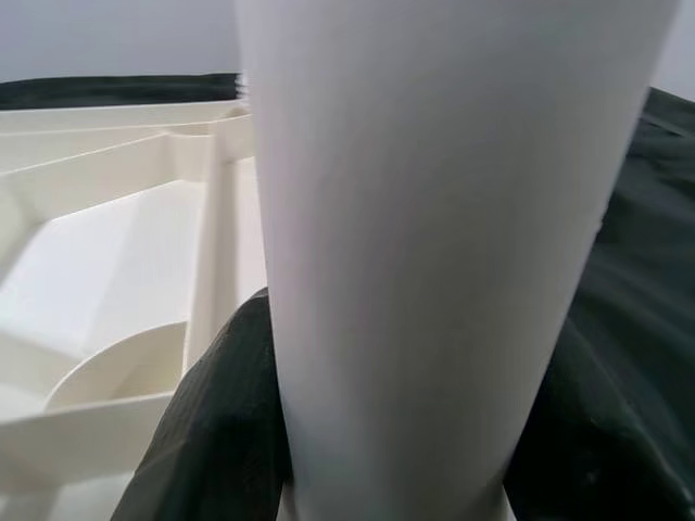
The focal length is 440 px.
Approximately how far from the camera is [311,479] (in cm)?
6.2

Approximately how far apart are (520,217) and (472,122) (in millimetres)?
13

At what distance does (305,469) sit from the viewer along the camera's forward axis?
0.203 feet

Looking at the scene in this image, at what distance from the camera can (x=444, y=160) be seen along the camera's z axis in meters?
0.048

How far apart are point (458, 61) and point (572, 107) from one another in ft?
0.043

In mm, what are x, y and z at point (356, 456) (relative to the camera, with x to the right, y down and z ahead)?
(1, 27, 57)

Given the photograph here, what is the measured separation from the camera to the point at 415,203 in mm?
51

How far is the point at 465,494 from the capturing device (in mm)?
58

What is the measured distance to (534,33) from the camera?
4.1 centimetres

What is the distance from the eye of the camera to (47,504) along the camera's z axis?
116 mm

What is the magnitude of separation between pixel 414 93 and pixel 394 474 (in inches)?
1.85

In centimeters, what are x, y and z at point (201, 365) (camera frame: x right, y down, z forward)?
(-2.0, 1.6, 6.2)

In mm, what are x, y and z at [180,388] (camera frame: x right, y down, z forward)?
(-23, 19, 60)

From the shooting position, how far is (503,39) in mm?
42

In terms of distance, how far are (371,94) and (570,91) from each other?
2.0cm

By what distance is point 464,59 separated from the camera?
44 millimetres

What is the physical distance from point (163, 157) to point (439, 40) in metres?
0.293
